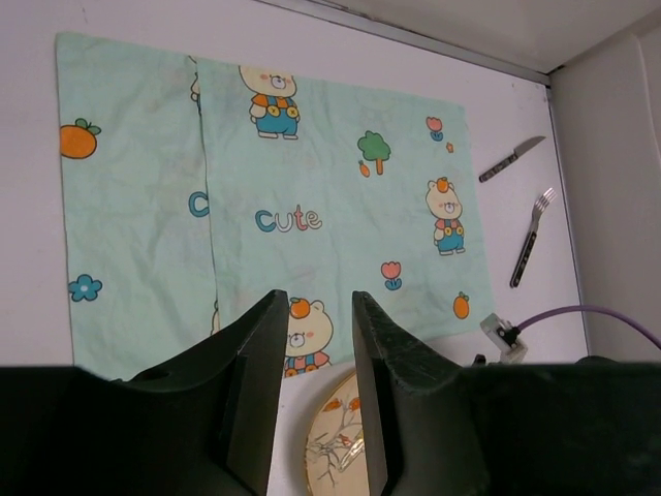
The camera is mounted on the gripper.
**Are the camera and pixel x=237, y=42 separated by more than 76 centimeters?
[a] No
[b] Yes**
[a] No

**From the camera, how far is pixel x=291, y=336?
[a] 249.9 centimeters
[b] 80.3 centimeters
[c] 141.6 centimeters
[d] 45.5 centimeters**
[d] 45.5 centimeters

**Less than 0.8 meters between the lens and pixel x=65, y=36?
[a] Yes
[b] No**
[a] Yes

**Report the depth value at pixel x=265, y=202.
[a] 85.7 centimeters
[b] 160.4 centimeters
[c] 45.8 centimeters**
[c] 45.8 centimeters

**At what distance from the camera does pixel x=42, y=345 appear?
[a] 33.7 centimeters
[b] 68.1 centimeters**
[a] 33.7 centimeters

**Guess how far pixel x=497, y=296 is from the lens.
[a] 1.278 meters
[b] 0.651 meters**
[b] 0.651 meters

